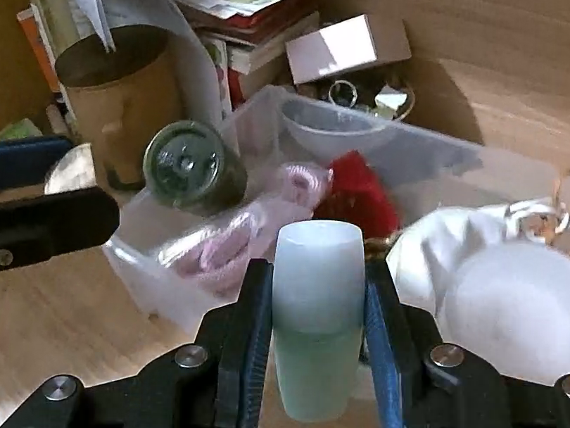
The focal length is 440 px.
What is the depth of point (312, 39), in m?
0.31
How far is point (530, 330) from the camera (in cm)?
12.7
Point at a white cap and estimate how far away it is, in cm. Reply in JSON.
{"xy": [319, 319], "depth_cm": 10.4}
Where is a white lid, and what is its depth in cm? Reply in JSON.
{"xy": [525, 319], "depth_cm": 13.1}
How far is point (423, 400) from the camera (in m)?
0.07
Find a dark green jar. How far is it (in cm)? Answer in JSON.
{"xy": [194, 171], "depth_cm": 18.8}
